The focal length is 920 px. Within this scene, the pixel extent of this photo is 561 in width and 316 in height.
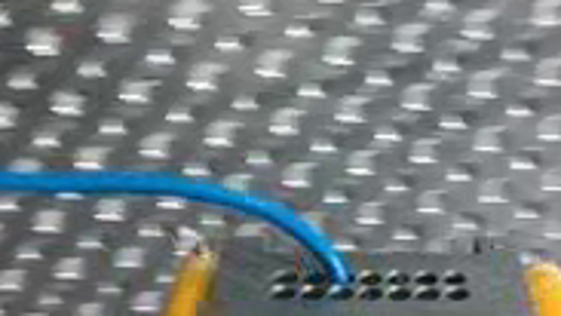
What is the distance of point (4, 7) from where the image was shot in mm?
259

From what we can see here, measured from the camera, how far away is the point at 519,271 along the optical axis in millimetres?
129

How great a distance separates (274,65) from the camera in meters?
0.268

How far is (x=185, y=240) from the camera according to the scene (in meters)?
0.304

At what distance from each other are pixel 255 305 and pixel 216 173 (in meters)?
0.166

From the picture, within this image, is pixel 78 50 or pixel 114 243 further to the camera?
pixel 114 243

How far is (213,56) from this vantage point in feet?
0.873

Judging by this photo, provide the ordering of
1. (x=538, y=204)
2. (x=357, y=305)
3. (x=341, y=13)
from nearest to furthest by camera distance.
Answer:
(x=357, y=305) → (x=341, y=13) → (x=538, y=204)

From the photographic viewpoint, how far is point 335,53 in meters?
0.265

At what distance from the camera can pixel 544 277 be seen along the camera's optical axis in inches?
5.32

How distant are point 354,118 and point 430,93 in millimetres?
24

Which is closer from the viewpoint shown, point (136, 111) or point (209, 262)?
point (209, 262)

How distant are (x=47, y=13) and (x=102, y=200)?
0.064 m

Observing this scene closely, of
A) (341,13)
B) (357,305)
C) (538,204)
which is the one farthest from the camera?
(538,204)

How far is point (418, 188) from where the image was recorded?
29.1 centimetres

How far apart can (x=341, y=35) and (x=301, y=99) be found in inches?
0.94

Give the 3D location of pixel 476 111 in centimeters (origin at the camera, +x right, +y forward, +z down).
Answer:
(5.9, 27.5, -1.4)

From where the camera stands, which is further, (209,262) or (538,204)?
(538,204)

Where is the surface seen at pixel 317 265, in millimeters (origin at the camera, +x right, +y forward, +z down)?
(5, 131, 15)

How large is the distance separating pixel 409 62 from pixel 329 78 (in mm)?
24

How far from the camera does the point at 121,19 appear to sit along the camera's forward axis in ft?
0.854

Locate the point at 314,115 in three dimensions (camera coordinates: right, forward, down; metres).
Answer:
(0.010, 0.276, -0.013)
